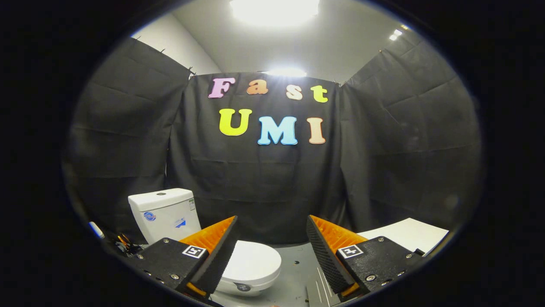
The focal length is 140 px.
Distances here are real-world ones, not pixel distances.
straight-line distance pixel x=277, y=211 to pixel x=304, y=118: 1.1m
far object pixel x=270, y=140 vs pixel x=385, y=169: pixel x=270, y=140
viewer distance to pixel x=299, y=82: 1.5m
